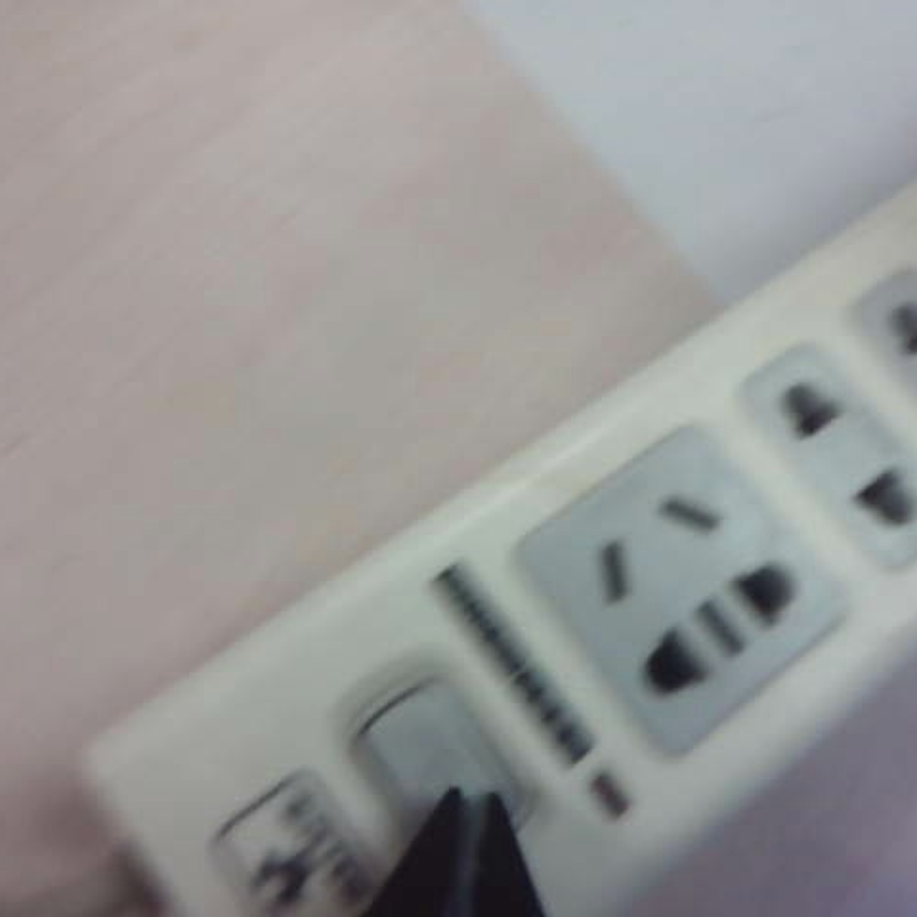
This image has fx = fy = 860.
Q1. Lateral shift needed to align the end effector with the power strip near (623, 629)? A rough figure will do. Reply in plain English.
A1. For the power strip: 18mm to the right.

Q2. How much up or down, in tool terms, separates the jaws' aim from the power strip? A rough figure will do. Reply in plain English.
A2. Go 6mm up.

